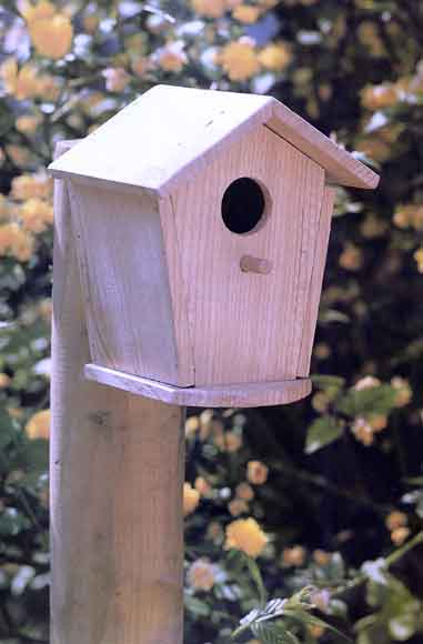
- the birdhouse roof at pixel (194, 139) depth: 1.1 m
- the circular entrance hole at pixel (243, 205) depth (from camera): 1.2 m
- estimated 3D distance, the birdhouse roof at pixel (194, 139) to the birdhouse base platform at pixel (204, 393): 0.2 m
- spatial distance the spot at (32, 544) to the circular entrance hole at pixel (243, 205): 0.6 m
